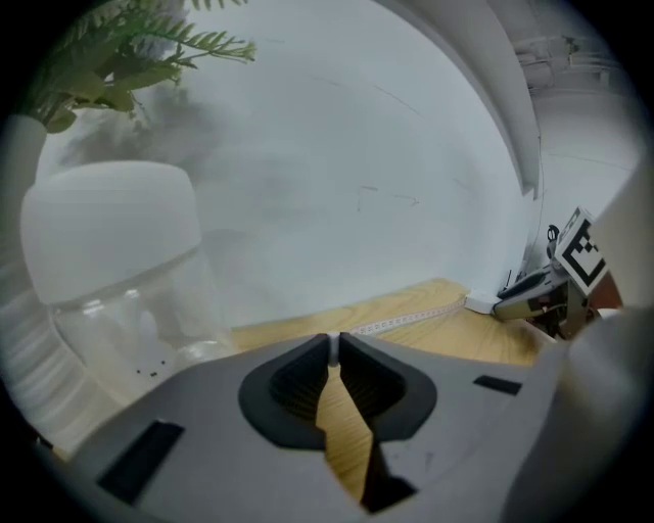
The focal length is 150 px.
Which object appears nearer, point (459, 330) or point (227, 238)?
point (227, 238)

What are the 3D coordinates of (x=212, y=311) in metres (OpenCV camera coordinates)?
(-0.126, 0.055, 0.138)

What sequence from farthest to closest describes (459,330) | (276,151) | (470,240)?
1. (470,240)
2. (459,330)
3. (276,151)

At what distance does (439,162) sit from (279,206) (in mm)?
271

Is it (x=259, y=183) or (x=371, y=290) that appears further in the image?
(x=371, y=290)

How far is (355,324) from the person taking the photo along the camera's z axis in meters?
0.17

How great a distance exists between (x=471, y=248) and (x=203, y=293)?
57.8cm

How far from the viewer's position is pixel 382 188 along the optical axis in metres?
0.17

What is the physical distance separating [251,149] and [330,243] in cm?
12.1

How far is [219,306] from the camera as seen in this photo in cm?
14.0

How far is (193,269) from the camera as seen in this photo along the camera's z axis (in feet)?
0.39

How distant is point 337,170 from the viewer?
0.483 feet

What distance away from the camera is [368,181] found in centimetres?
16.5

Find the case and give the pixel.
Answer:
[480, 302]

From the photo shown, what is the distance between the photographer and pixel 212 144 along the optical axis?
9.5cm

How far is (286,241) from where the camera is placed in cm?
15.0

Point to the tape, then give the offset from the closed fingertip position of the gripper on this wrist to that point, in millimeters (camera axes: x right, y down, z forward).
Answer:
(409, 320), offset (93, 23, 65)

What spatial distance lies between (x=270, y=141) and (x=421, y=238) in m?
0.25

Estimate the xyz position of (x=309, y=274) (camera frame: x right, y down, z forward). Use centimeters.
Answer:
(-2.3, 1.6, 17.0)
